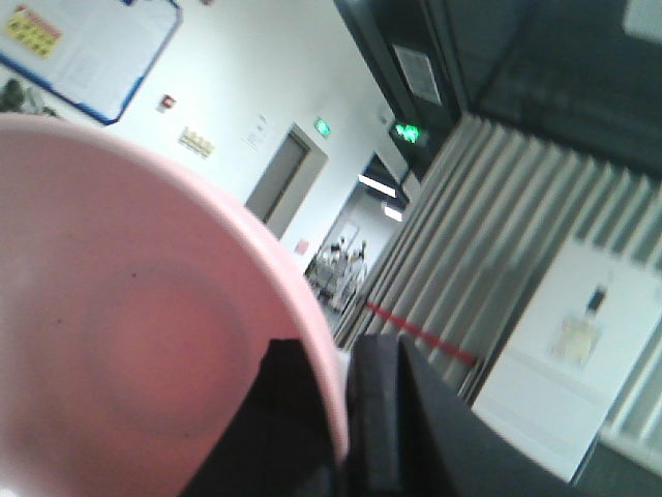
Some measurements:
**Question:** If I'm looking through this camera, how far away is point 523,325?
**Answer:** 2981 millimetres.

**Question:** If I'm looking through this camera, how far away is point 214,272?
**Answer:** 140 millimetres.

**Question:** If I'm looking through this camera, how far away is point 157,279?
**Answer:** 145 millimetres.

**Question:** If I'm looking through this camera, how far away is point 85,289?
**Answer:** 144 millimetres.

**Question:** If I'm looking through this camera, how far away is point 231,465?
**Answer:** 72 millimetres.

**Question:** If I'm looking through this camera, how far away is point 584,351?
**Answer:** 2814 millimetres.

